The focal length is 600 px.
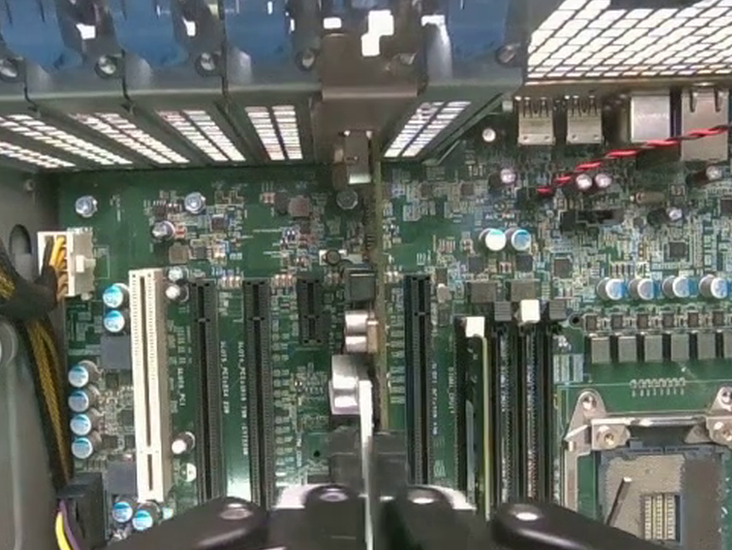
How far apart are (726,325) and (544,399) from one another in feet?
0.258

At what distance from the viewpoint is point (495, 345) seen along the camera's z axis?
0.764ft

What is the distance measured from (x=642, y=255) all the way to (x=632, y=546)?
168 mm

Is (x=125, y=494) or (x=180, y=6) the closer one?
(x=180, y=6)

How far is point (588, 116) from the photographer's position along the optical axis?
21.9 cm

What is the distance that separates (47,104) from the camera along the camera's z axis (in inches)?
4.76

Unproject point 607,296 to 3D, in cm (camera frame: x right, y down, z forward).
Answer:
(9.1, 0.8, 23.1)

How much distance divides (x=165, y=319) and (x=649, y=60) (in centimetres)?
18.4

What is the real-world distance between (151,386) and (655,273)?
19.8 cm

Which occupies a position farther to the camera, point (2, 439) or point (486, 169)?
point (486, 169)

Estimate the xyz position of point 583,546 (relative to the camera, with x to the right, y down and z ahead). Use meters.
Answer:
(0.033, 0.041, 0.093)

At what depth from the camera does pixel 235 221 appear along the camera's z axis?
0.743ft

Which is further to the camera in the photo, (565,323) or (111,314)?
(565,323)

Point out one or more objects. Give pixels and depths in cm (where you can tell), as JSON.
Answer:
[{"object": "CPU socket", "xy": [661, 482], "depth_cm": 24.1}, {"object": "green motherboard", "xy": [562, 214], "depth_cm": 23.5}, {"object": "gpu", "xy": [366, 410]}]

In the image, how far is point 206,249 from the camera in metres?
0.225

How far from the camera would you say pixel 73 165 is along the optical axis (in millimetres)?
203

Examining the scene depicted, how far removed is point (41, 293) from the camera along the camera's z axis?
0.561 ft

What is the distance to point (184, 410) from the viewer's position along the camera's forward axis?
22.6 cm
